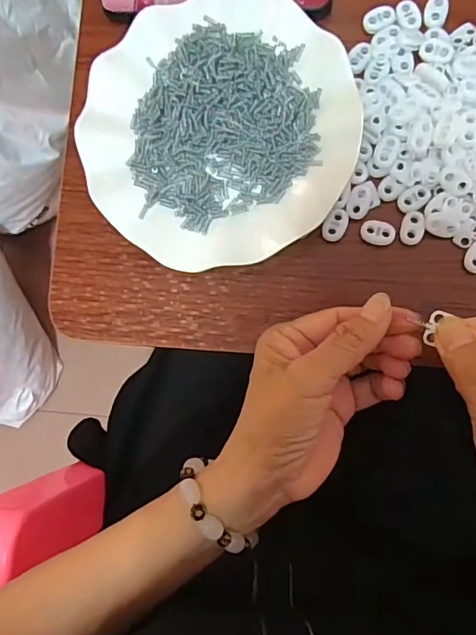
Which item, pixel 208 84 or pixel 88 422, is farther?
pixel 88 422

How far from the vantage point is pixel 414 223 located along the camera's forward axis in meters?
0.323

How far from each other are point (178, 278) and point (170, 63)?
14.8cm

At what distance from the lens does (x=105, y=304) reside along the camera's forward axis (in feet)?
1.173

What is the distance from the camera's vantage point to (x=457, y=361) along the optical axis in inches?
8.91

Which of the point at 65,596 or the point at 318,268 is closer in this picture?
the point at 65,596

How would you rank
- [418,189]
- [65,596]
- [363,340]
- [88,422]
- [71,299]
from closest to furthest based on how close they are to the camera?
[363,340]
[65,596]
[418,189]
[71,299]
[88,422]

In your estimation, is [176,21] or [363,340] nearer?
[363,340]

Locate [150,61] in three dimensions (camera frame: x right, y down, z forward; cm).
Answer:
(-6.0, -17.8, 35.5)

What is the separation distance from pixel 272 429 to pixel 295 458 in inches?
0.81

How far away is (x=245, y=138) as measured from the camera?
0.342 metres

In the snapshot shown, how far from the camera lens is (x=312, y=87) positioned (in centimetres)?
33.6

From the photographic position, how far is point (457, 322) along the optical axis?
0.237 m

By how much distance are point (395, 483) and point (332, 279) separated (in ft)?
0.737

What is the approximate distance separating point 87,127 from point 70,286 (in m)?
0.109

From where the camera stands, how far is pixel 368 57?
0.341 meters

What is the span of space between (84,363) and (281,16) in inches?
28.17

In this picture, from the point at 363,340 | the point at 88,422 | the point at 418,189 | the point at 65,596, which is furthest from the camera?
the point at 88,422

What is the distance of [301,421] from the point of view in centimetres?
23.3

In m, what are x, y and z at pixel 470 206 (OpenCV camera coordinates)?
(0.152, -0.072, 0.314)

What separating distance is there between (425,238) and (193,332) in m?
0.171

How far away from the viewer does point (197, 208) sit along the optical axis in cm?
34.2

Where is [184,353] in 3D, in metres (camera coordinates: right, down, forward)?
(-0.050, 0.035, 0.470)
